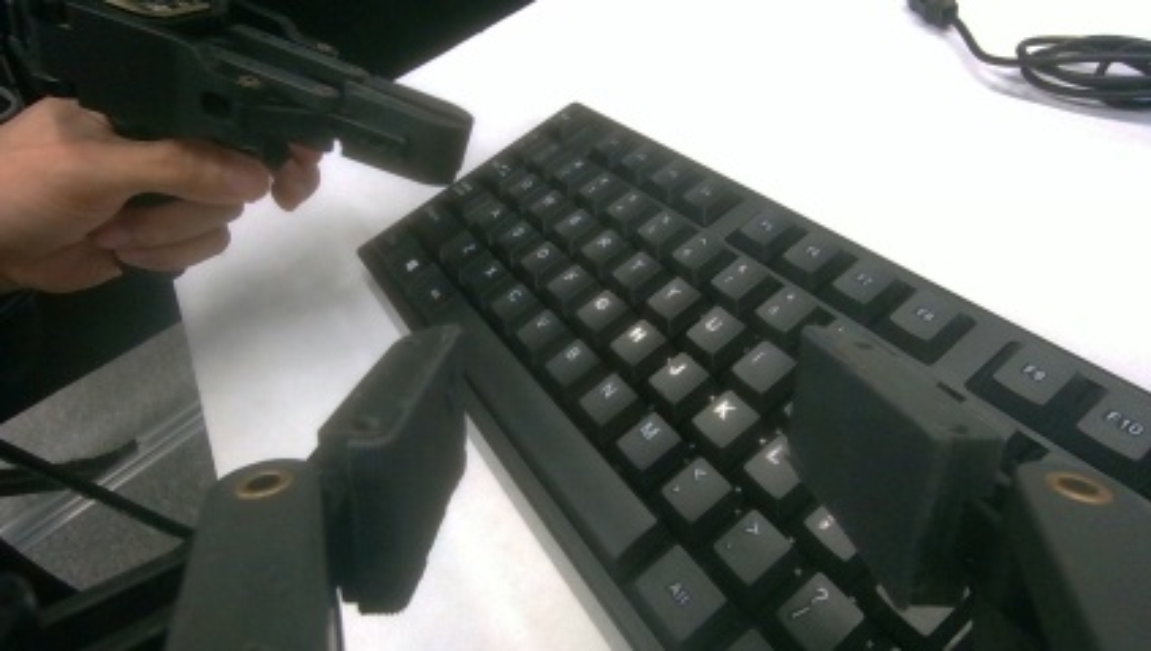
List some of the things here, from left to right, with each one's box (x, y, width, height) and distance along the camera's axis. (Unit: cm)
1. black keyboard: [361, 103, 790, 545], 19.1 cm
2. black coiled cable: [947, 14, 204, 97], 22.5 cm

